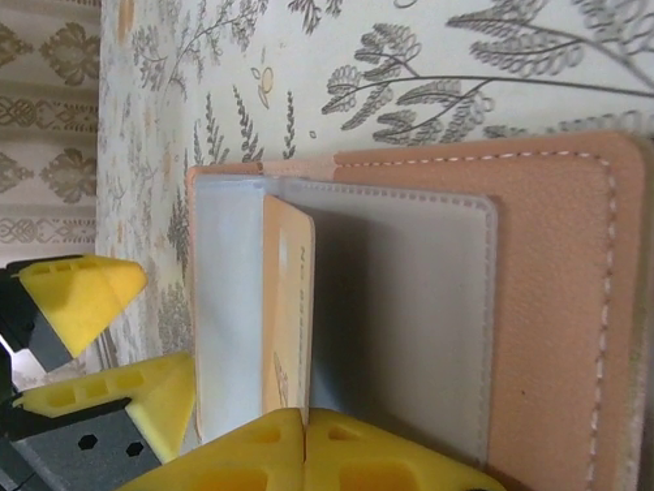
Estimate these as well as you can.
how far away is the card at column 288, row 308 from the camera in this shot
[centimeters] 10.4 cm
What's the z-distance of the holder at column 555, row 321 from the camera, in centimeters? 6.4 cm
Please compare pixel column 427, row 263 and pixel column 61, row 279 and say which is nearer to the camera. pixel column 427, row 263
